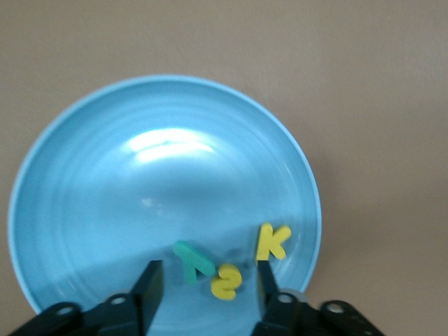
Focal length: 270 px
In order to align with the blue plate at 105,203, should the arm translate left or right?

left

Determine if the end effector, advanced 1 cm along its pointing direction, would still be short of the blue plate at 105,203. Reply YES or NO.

YES

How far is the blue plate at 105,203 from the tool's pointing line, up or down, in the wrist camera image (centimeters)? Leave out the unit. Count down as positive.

-3.8

